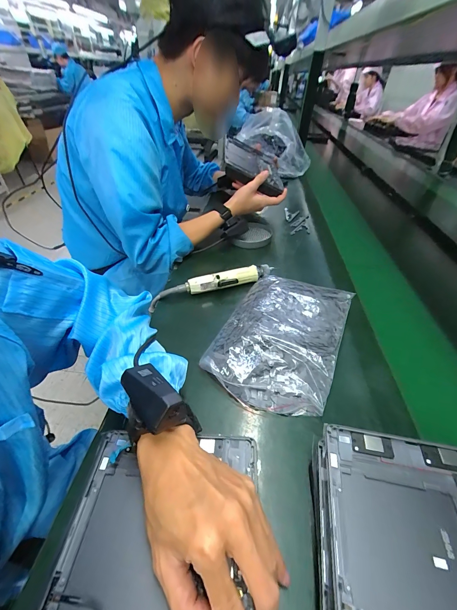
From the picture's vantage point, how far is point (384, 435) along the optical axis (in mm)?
267

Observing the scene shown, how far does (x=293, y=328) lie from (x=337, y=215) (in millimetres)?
766

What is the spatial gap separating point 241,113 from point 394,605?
2.512 metres

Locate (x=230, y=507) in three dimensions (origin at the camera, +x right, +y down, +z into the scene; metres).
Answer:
(0.002, 0.148, 0.194)

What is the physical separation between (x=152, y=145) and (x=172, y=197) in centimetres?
17.4

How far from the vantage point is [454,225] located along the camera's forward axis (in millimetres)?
1386

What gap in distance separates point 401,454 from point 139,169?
617mm

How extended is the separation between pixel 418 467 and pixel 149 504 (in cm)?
24.4

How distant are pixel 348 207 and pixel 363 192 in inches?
8.37

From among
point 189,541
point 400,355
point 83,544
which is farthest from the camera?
point 400,355

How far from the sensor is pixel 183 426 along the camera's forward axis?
262 millimetres

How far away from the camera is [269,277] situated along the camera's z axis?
54.7cm

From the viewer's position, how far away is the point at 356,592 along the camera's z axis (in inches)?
7.56

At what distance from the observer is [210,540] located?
6.97 inches

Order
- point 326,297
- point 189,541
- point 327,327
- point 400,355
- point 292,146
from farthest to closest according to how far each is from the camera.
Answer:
1. point 292,146
2. point 400,355
3. point 326,297
4. point 327,327
5. point 189,541

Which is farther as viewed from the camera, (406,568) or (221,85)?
(221,85)

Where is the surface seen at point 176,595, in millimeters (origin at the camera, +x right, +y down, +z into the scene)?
(-38, 208, 191)

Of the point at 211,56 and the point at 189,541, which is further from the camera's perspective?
the point at 211,56

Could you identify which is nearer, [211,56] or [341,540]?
[341,540]

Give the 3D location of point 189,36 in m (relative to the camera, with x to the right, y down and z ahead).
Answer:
(-0.077, -0.532, 0.528)

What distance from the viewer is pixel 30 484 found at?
10.67 inches

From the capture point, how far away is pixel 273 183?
2.301 feet

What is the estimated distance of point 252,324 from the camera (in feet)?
1.429
